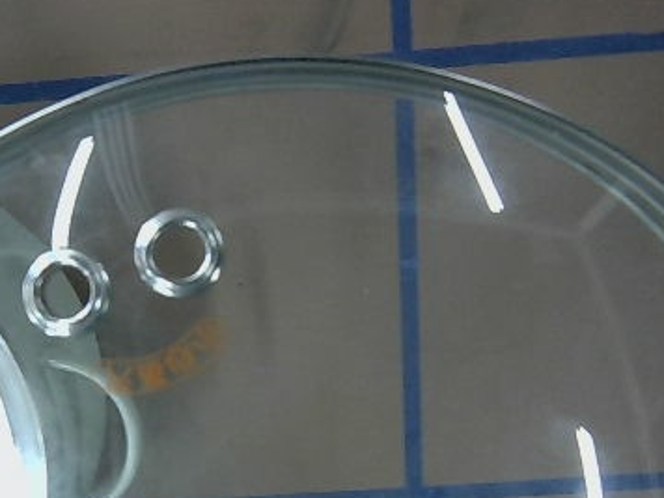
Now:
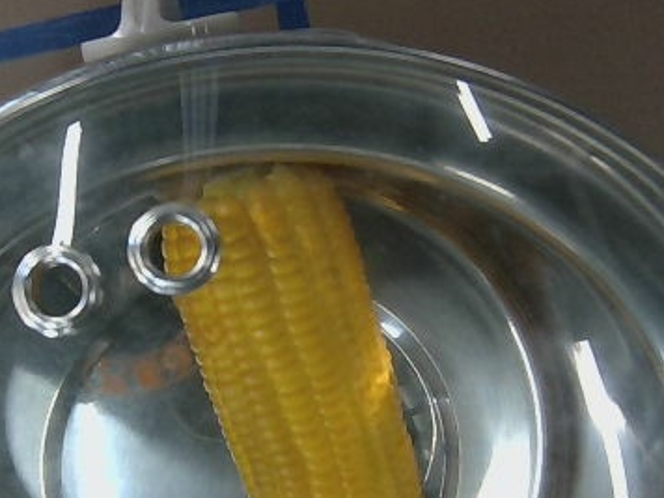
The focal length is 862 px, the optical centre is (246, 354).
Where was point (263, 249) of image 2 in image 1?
out of view
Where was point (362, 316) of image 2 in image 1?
out of view
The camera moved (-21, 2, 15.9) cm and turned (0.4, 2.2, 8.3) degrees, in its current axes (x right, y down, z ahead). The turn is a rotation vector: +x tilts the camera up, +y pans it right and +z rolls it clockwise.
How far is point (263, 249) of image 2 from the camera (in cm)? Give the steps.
In image 1: out of view, so can't triangulate
Depth by eye ≈ 21.2 cm
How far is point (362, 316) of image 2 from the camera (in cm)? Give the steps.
In image 1: out of view, so can't triangulate
Depth by eye ≈ 22.5 cm
